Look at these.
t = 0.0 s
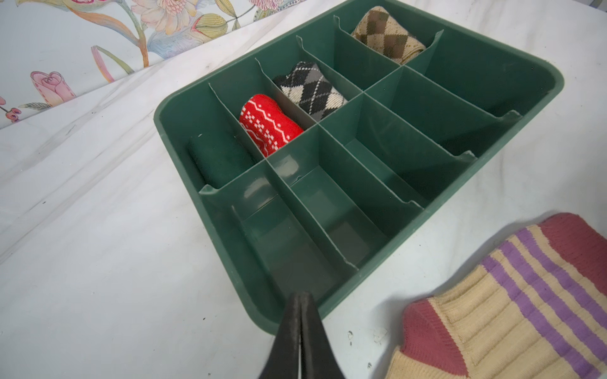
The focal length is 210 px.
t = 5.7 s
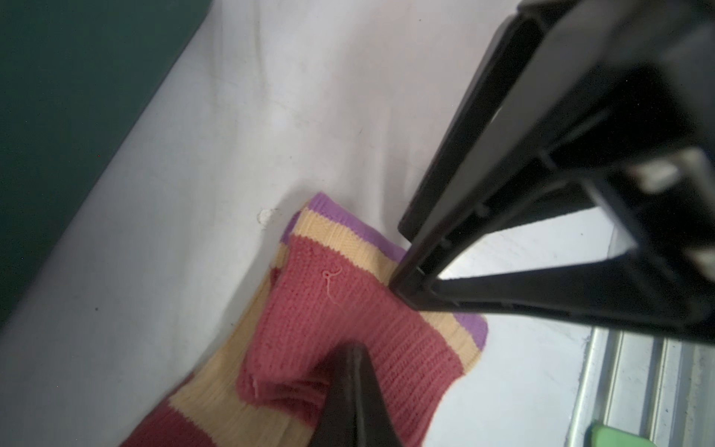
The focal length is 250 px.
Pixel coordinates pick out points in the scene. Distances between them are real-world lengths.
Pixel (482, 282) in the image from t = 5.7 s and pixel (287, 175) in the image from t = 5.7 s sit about 4 inches from each other.
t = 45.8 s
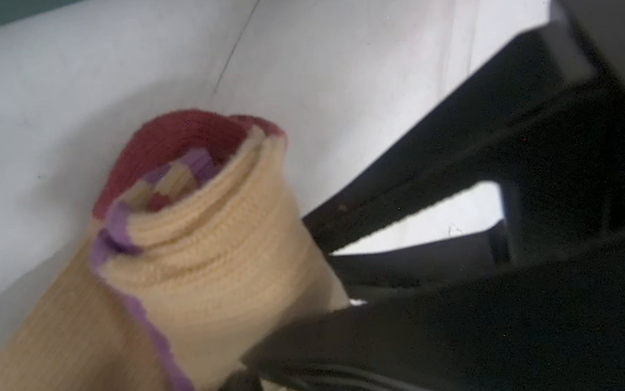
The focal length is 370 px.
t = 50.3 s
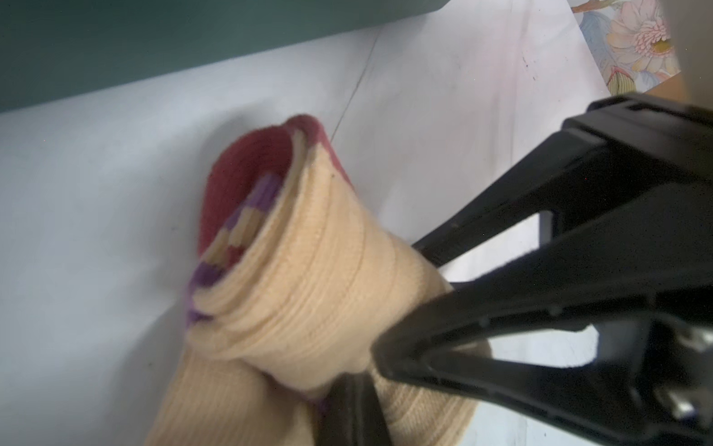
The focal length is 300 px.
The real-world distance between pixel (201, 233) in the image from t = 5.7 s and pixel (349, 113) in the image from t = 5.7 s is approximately 3 inches.
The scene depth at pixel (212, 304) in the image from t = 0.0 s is 8 inches.
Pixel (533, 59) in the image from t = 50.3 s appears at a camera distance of 12 inches.
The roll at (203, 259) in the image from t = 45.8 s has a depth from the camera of 3 inches.
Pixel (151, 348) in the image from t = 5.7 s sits 4 inches from the camera.
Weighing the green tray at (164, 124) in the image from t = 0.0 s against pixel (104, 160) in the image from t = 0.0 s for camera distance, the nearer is the green tray at (164, 124) in the image from t = 0.0 s.
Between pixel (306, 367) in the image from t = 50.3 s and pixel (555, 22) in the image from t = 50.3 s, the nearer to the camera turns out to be pixel (306, 367) in the image from t = 50.3 s.
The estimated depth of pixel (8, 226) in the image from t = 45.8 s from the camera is 3 inches.
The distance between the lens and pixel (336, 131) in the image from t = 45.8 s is 6 inches.
